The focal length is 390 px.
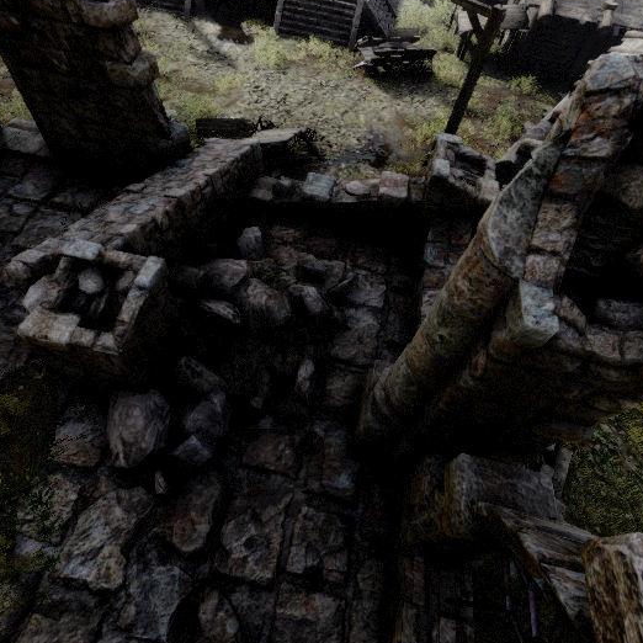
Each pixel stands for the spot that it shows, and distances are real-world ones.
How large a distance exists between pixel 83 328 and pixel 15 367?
2.51 meters

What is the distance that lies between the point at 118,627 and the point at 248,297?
463cm

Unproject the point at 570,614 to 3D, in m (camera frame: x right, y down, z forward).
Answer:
(1.25, 1.45, 2.06)

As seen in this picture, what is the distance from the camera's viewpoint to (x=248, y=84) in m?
15.2

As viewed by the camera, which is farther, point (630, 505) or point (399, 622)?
point (630, 505)

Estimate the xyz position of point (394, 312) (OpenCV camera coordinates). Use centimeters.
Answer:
(147, -21, 783)

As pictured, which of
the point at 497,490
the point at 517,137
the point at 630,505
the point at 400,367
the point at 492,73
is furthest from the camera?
the point at 492,73

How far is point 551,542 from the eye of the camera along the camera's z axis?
259cm

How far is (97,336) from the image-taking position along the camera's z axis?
4.93 meters

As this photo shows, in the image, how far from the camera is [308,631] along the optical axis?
5140 mm

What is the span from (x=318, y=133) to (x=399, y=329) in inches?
377

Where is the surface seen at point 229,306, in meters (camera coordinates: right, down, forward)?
(-1.55, -0.29, 6.72)

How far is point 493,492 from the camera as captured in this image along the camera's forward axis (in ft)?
11.8

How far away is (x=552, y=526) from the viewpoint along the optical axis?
291cm

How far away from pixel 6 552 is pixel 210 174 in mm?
6553

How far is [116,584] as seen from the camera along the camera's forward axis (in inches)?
205

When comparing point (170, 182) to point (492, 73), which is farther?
point (492, 73)

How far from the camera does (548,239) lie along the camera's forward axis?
2.70 metres

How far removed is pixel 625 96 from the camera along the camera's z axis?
2277 mm

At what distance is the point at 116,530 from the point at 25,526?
1163mm

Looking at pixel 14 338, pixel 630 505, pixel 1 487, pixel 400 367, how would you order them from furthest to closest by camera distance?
1. pixel 630 505
2. pixel 14 338
3. pixel 1 487
4. pixel 400 367

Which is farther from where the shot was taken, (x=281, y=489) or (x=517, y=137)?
(x=517, y=137)

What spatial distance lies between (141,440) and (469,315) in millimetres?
4890
